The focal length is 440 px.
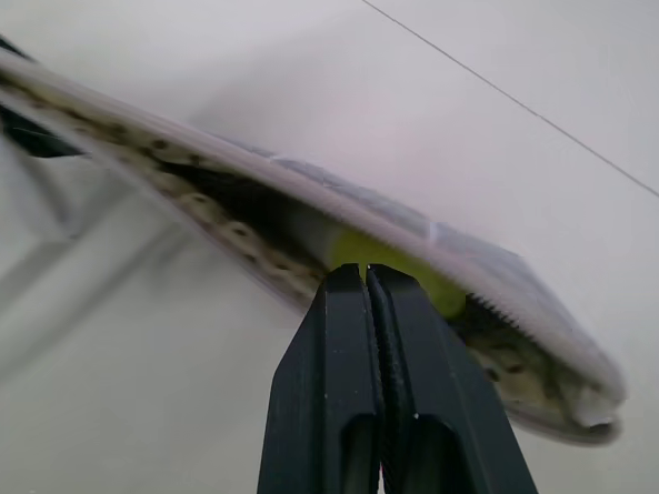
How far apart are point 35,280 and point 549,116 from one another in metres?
0.30

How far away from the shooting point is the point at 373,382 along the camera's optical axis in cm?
6.2

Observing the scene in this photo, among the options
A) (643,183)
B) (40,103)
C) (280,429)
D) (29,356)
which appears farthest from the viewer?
(643,183)

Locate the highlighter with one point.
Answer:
(396, 265)

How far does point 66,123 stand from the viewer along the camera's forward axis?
0.360 feet

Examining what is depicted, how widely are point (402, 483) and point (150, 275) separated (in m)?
0.15

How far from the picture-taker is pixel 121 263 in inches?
7.41

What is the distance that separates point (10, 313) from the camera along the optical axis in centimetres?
17.2

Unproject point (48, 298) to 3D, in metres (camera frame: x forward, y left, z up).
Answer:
(0.178, 0.117, -0.021)

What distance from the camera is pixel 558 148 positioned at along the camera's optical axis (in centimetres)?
26.7

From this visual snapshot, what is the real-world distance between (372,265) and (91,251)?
153mm

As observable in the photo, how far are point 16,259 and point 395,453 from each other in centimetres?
19.0

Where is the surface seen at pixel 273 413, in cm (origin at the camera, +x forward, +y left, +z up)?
(6.3, 0.8, -2.4)

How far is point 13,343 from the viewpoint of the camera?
16.7 cm

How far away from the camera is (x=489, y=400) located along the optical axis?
6.3cm

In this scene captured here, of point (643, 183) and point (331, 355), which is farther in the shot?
point (643, 183)

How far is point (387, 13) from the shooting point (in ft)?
1.06

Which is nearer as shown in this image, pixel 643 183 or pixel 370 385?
pixel 370 385
